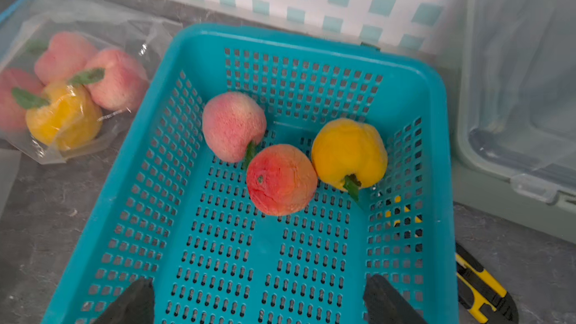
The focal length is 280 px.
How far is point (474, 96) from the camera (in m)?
0.239
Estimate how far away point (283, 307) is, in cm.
27.9
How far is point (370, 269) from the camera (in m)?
0.273
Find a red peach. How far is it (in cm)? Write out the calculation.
Location: (281, 179)
Opposite edges: (247, 188), (315, 170)
Span in pixels = sqrt((315 - 247)^2 + (188 - 170)^2) = 70 px
Physical span: about 6.9 cm
Depth = focal length * physical span / span in pixels = 280 * 6.9 / 70 = 27.6 cm
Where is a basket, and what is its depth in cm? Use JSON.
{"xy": [141, 161], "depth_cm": 24.4}
